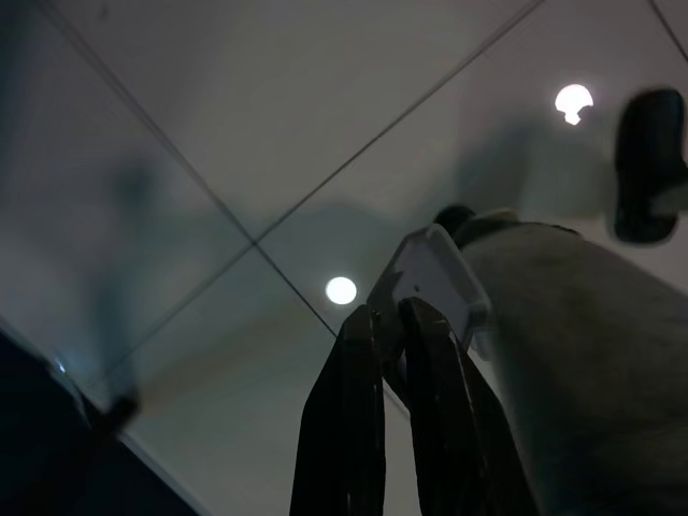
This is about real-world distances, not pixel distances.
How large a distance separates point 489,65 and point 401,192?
0.202 m

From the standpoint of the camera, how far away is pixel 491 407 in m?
0.075

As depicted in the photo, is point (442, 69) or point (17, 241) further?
point (17, 241)

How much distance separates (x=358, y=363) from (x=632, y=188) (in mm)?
618

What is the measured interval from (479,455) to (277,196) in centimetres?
61.1

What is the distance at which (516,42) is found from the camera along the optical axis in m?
0.555

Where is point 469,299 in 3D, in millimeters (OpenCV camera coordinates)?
(39, 14, 142)

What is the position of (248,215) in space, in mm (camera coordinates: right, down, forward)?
(-153, -63, 671)

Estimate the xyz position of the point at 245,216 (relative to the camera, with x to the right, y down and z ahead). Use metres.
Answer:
(-0.159, -0.062, 0.673)

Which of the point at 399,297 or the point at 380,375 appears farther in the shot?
the point at 399,297

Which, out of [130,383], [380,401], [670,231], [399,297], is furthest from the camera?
[130,383]

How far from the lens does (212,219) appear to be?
0.692 m

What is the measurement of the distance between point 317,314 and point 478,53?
0.449 metres

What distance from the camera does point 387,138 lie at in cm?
60.9

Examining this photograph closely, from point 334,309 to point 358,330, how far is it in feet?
2.021

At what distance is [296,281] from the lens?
700mm

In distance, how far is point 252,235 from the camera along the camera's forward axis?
68.4 cm

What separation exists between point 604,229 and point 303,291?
448 millimetres

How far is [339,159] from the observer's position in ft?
2.045

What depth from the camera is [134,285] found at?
2.599 feet

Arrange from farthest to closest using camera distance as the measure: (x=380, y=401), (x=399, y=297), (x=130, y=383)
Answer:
(x=130, y=383) → (x=399, y=297) → (x=380, y=401)

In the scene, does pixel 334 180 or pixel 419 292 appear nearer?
pixel 419 292

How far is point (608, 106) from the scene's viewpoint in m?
0.562
